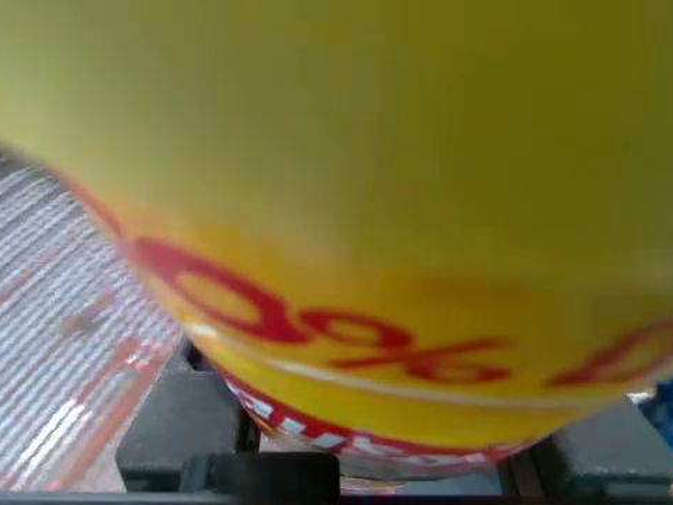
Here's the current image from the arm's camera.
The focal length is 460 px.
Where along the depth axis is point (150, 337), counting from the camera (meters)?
0.42 metres

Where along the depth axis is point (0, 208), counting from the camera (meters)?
0.47 metres

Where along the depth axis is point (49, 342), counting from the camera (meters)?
0.40 metres

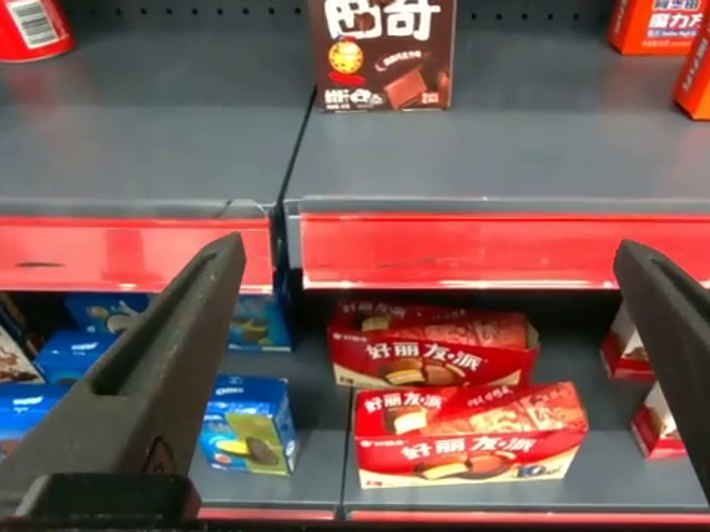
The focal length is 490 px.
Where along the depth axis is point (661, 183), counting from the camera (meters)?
0.24 metres

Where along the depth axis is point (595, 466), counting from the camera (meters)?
0.52 metres

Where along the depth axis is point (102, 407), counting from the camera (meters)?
0.08 metres

